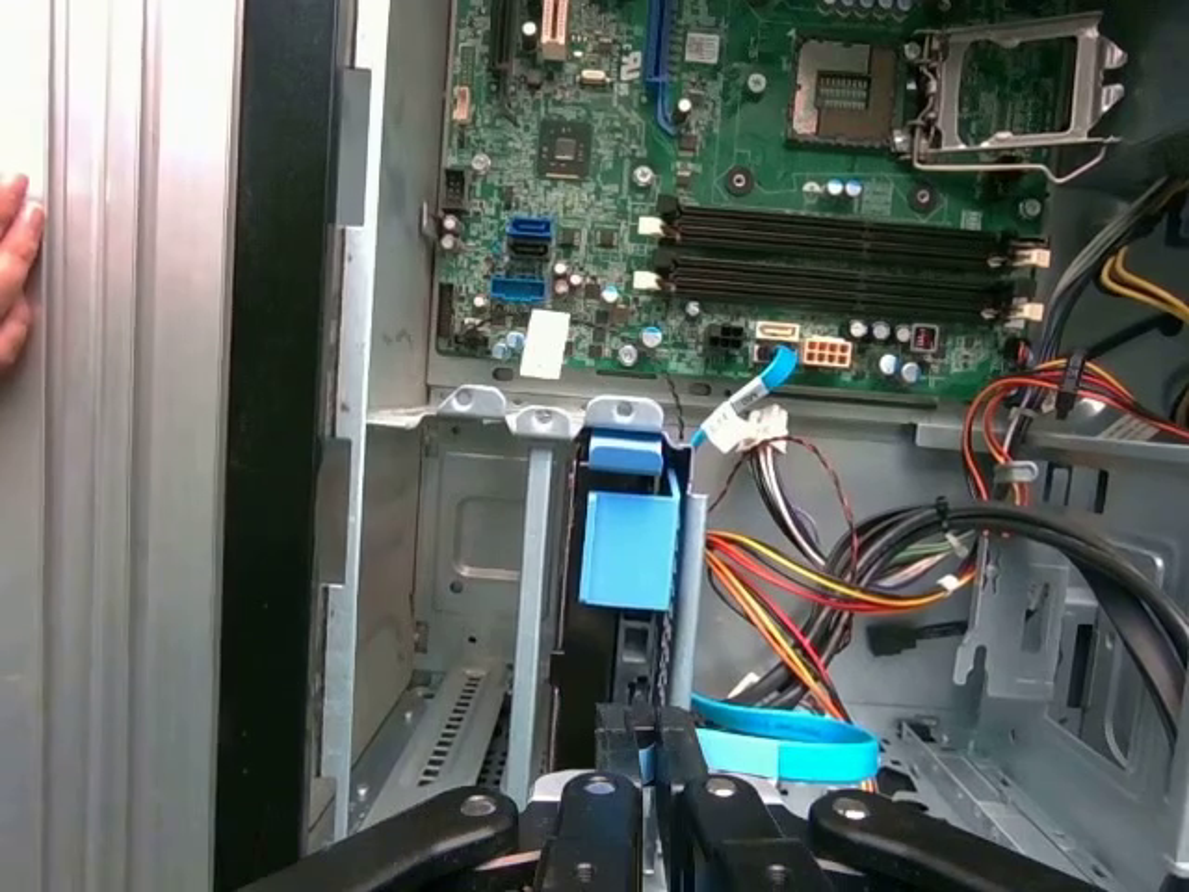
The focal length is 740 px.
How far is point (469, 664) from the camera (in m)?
0.324
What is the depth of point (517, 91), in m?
0.294
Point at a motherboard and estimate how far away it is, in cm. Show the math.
Pixel: (716, 181)
Edges: (441, 199), (1046, 199)
Size in pixels = 1046 − 441 = 605 px
Physical size ≈ 24.5 cm
Distance from the camera = focal length × physical size ÷ size in pixels = 740 × 24.5 ÷ 605 = 30.0 cm
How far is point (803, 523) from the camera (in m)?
0.294
